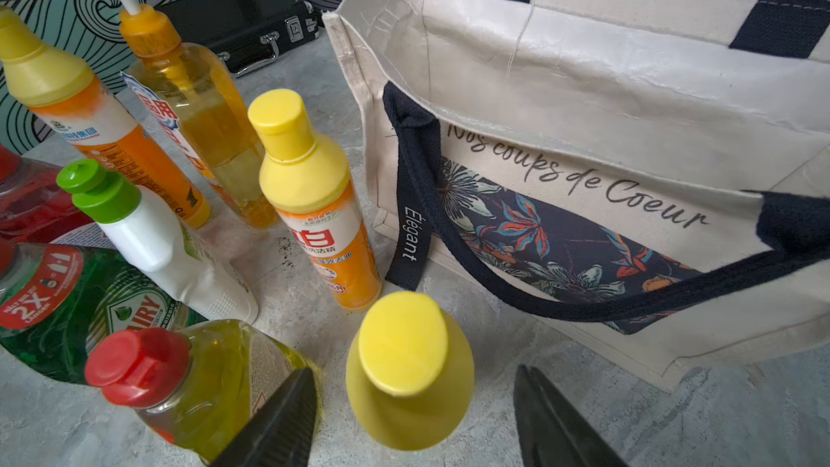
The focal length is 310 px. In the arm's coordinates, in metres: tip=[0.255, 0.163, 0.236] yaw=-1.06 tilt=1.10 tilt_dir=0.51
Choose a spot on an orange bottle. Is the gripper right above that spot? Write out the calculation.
Orange bottle: at (53, 83)
Spot straight below the gripper: (410, 386)
Gap right in the image ~ -0.280 m
Gap up in the image ~ 0.202 m
Image right, in the arm's axes = (cos(yaw), sin(yaw)) = (cos(-1.06), sin(-1.06)) = (0.489, -0.872)
Image up, in the arm's axes = (-sin(yaw), cos(yaw)) = (0.872, 0.489)
Move = gap right * image right + gap up * image up = -0.280 * (0.489, -0.872) + 0.202 * (0.872, 0.489) = (0.039, 0.343) m
New position = tip + move = (0.255, 0.163) + (0.039, 0.343) = (0.294, 0.506) m
Distance to move = sqrt(0.039**2 + 0.343**2) = 0.345 m
Lined up (within 0.02 m)? 0.345 >= 0.02, so no
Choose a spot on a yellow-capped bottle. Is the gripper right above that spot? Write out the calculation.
Yellow-capped bottle: at (305, 168)
Spot straight below the gripper: (410, 386)
Gap right in the image ~ -0.059 m
Gap up in the image ~ 0.104 m
Image right, in the arm's axes = (cos(yaw), sin(yaw)) = (cos(-1.06), sin(-1.06)) = (0.489, -0.872)
Image up, in the arm's axes = (-sin(yaw), cos(yaw)) = (0.872, 0.489)
Move = gap right * image right + gap up * image up = -0.059 * (0.489, -0.872) + 0.104 * (0.872, 0.489) = (0.062, 0.102) m
New position = tip + move = (0.255, 0.163) + (0.062, 0.102) = (0.317, 0.265) m
Distance to move = sqrt(0.062**2 + 0.102**2) = 0.119 m
Lined up (within 0.02 m)? 0.119 >= 0.02, so no
